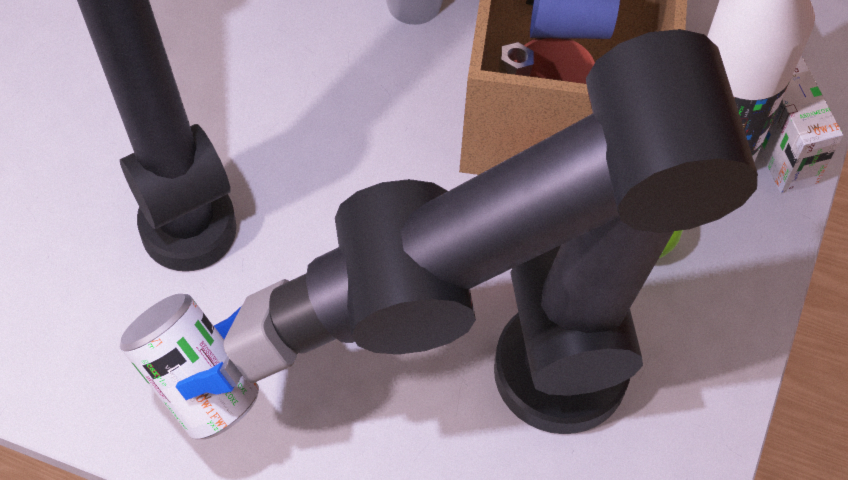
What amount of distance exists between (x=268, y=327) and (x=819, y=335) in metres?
1.515

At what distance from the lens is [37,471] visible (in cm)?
226.6

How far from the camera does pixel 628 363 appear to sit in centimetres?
122.0

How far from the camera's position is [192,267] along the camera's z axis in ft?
4.558

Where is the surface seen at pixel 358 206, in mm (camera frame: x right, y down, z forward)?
(-52, -27, 1109)

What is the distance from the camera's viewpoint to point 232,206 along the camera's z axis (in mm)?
1400

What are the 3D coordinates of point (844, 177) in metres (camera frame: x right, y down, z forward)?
(0.772, -0.115, 2.571)

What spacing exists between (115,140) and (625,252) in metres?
0.636

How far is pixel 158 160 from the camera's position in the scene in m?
1.272

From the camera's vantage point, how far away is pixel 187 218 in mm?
1346

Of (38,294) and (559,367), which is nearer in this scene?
(559,367)

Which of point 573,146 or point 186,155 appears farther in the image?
point 186,155

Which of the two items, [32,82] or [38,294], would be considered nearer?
[38,294]

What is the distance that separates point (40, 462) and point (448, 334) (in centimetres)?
134.7

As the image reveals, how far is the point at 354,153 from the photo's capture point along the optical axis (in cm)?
147.1

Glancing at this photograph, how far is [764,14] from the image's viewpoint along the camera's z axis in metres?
1.243

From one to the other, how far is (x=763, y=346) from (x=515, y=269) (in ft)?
0.949
